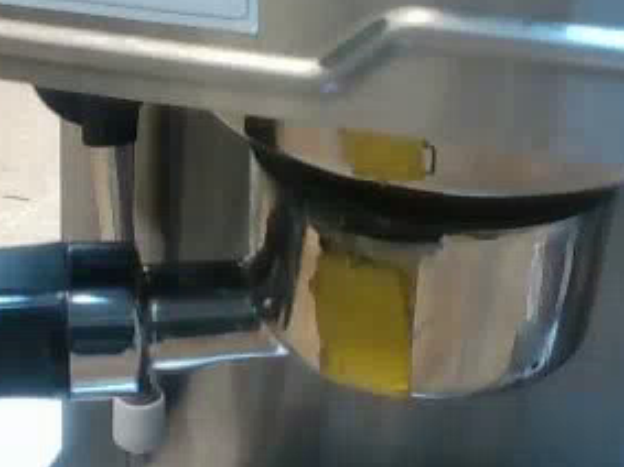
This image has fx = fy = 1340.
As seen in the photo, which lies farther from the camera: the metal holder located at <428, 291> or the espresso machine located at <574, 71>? metal holder
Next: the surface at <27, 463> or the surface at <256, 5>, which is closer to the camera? surface at <256, 5>
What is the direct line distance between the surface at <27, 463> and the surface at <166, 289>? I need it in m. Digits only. 0.167
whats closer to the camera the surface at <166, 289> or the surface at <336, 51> surface at <336, 51>
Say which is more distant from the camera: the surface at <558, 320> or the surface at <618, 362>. surface at <618, 362>
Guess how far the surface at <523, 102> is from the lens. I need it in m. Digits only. 0.156
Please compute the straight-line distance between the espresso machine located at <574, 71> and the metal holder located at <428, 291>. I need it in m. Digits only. 0.054
